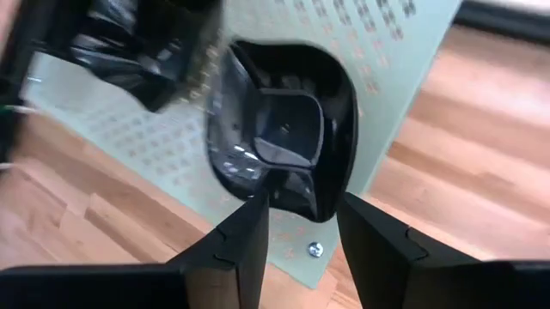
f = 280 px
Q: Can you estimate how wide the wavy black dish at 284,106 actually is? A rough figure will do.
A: For the wavy black dish at 284,106, the width is 3 inches.
